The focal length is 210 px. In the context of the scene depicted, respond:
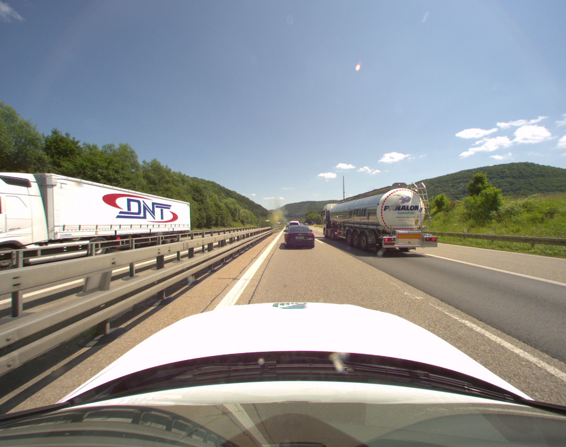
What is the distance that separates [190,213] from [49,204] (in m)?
13.9

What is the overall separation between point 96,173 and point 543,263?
1529 inches

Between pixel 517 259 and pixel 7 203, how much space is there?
22377 mm

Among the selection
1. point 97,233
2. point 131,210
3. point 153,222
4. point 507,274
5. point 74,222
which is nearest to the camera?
point 507,274

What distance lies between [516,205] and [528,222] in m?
2.78

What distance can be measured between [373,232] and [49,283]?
10861 mm

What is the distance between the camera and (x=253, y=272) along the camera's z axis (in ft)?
22.3

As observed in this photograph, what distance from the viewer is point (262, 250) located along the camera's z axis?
12020 millimetres

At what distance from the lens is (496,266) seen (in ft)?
23.6

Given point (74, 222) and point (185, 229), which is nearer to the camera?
point (74, 222)

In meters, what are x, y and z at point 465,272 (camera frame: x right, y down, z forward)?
(5.26, 1.47, 6.25)

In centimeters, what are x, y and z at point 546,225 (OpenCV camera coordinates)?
(1594, 20, 1303)

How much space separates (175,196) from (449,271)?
48.5 m

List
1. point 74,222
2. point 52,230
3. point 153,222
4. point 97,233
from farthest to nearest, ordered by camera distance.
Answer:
1. point 153,222
2. point 97,233
3. point 74,222
4. point 52,230

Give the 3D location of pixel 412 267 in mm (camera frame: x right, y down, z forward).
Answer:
(4218, 1494, 7128)

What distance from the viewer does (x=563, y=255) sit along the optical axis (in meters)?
8.90

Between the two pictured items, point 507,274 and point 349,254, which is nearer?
point 507,274

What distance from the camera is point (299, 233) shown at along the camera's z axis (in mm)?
12161

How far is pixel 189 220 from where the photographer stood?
75.6 feet

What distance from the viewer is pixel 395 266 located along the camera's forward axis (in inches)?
286

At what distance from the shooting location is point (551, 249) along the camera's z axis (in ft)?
31.0

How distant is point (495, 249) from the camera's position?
11.4 metres

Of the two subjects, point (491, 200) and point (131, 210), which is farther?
point (491, 200)
